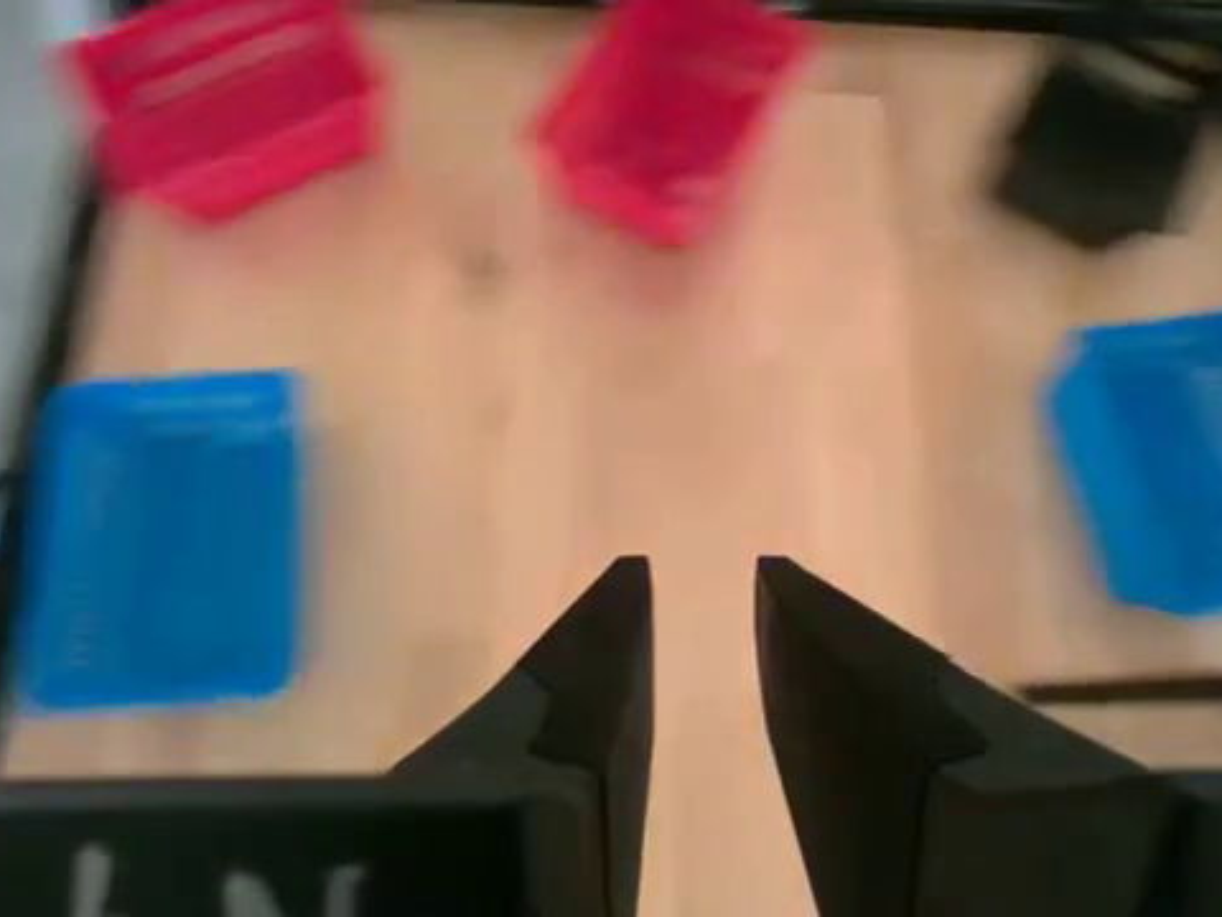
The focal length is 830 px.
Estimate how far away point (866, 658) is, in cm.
7.6
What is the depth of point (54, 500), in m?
0.382
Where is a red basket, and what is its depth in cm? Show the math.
Location: (650, 123)
Endpoints: (583, 58), (750, 146)
Span in pixels = √((750 - 583)² + (146 - 58)²) = 189 px
True span ≈ 11.0 cm
Depth = focal length · true span / span in pixels = 830 · 11.0 / 189 = 48.3 cm
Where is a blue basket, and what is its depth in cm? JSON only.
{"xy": [164, 574], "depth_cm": 42.2}
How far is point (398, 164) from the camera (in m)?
0.514
